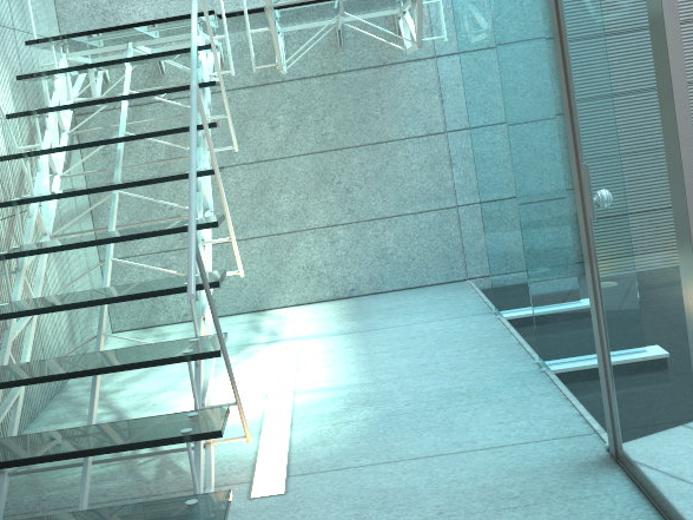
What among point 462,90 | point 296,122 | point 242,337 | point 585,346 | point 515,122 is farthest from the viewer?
point 296,122

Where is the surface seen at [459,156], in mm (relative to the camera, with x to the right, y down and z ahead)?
(554, -513, 5183)

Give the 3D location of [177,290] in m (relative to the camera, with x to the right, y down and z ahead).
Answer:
(-0.51, 0.09, 3.14)

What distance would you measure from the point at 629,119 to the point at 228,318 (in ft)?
12.0

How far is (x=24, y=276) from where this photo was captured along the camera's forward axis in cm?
354

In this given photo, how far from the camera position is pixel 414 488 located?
9.42ft

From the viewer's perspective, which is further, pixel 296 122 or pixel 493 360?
pixel 296 122

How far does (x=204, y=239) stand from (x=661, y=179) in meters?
1.83

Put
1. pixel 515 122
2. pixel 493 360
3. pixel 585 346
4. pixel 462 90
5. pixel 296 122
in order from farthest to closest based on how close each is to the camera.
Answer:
pixel 296 122, pixel 462 90, pixel 493 360, pixel 515 122, pixel 585 346

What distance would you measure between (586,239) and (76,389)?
8.52 ft

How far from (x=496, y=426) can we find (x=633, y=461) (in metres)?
0.63

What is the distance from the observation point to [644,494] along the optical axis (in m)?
2.63

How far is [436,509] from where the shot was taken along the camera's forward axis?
2711 millimetres

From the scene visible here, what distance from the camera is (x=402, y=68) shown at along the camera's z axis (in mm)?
5545

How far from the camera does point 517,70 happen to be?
3.36m

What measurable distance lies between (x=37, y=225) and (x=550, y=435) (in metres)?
2.51

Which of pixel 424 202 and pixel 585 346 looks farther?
pixel 424 202

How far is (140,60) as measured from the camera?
4199mm

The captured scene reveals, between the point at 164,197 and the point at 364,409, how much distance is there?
238 centimetres

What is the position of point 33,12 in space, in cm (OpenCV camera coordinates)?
(-154, -122, 499)

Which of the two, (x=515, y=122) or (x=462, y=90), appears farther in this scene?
(x=462, y=90)

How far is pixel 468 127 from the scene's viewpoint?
469 centimetres

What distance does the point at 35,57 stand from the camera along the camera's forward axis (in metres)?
4.93
